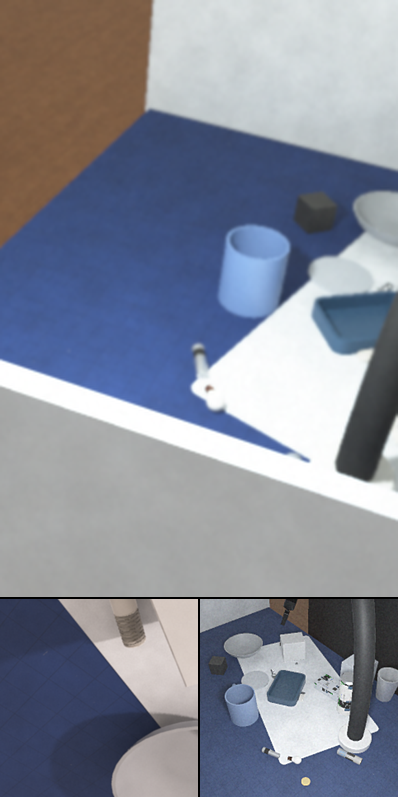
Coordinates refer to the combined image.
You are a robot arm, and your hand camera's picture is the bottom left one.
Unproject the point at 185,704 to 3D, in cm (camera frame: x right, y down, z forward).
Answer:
(6.7, 0.5, 31.6)

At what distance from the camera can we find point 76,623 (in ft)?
0.933

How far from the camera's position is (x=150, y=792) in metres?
0.368

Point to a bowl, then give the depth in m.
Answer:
(186, 776), 0.364 m

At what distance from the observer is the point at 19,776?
1.324ft

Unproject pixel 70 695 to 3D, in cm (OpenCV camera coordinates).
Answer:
(-2.2, -0.2, 32.7)

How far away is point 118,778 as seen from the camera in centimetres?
33.5

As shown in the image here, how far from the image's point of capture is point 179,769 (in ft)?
1.179

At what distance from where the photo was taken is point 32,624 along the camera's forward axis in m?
0.290

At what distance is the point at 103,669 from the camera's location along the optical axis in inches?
12.08

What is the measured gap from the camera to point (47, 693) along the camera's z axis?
1.082 ft
